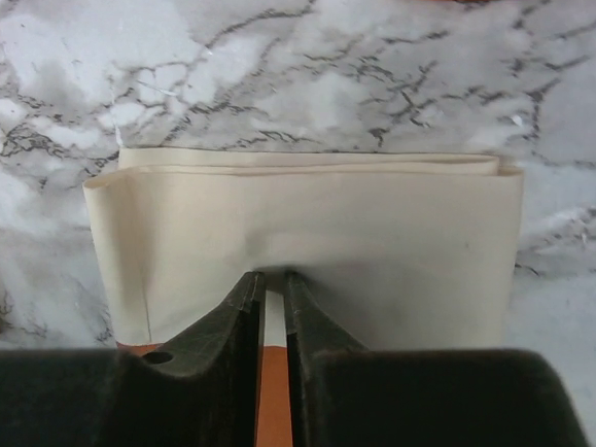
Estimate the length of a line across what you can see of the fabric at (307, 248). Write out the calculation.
True size ≈ 14.9 cm
Edges: (95, 245), (515, 252)
Apparent size = sqrt((515 - 95)^2 + (252 - 245)^2) = 420 px
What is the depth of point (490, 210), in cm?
11.6
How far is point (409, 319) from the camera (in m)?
0.142
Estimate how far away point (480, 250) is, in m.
0.122
